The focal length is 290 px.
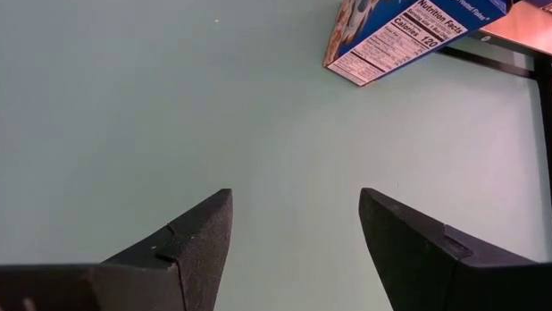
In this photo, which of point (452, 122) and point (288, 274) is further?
point (452, 122)

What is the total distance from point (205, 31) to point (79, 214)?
0.147 meters

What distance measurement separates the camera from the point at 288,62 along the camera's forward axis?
0.237 metres

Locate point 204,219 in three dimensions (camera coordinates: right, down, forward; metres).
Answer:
(-0.019, 0.017, 0.079)

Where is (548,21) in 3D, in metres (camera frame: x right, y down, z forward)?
(0.298, -0.147, 0.314)

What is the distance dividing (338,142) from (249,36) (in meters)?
0.112

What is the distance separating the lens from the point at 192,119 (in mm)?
202

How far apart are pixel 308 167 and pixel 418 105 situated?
0.142 m

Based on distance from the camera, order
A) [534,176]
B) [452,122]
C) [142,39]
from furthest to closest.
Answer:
[534,176], [452,122], [142,39]

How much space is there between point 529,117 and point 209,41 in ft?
1.293

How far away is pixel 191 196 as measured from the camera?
195 mm

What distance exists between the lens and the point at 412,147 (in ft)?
0.909

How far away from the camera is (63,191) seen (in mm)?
169

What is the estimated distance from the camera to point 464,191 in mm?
297

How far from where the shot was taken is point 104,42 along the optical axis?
0.613 feet

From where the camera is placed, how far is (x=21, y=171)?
163mm

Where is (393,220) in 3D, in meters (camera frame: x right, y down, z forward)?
(0.033, 0.018, 0.081)

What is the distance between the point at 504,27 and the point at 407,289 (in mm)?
325

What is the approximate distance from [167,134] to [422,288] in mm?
171

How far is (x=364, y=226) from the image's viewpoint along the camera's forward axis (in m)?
0.101

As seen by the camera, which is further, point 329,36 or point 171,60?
point 329,36

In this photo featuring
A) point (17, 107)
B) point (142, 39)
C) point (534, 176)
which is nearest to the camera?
point (17, 107)

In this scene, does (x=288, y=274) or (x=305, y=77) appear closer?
(x=288, y=274)
